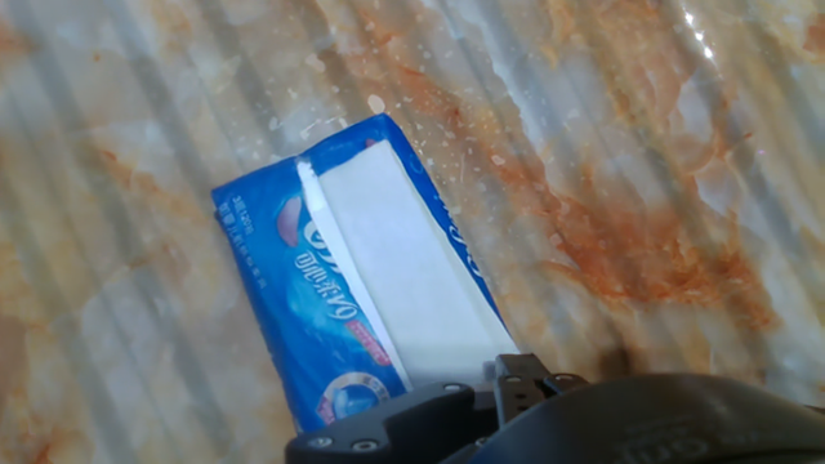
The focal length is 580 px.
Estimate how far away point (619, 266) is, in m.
0.316
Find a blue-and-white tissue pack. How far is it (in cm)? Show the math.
Pixel: (377, 313)
Edge pixels: (261, 326), (459, 234)
Size in pixels = √((459 - 261)² + (326 - 234)²) = 218 px
Physical size ≈ 9.7 cm
Depth = focal length · physical size / size in pixels = 580 · 9.7 / 218 = 25.8 cm
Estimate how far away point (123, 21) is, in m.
0.311
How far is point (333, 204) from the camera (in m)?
0.248
